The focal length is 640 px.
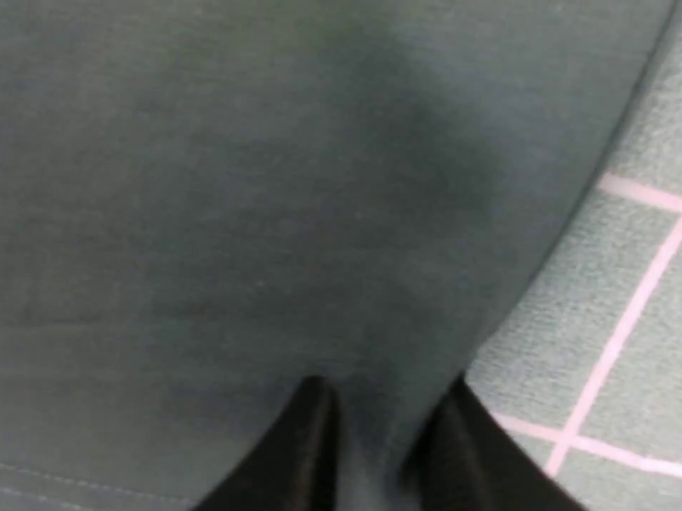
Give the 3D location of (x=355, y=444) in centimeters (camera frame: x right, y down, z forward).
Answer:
(0.3, 3.2, 10.9)

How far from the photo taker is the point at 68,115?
0.295 ft

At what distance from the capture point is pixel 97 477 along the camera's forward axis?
4.63 inches

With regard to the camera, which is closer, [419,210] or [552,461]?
[419,210]

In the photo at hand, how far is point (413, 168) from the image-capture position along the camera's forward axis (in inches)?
3.57

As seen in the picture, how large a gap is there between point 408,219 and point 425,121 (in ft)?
0.048

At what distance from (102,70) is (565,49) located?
0.061 meters

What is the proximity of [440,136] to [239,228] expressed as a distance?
0.032 m

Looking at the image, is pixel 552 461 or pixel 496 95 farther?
pixel 552 461

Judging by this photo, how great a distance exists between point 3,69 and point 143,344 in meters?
0.045

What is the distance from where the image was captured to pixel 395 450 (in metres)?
0.108

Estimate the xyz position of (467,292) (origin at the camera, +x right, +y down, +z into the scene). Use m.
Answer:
(0.020, 0.006, 0.098)

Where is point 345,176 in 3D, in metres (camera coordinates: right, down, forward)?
(0.001, -0.011, 0.092)

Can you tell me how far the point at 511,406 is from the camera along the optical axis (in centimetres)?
11.1

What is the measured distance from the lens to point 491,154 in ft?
0.292

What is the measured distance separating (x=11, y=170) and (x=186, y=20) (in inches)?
1.34

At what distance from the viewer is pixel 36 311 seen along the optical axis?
0.340 ft

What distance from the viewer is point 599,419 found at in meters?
0.112

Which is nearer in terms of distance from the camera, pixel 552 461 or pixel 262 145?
pixel 262 145

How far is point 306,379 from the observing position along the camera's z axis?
0.111 metres
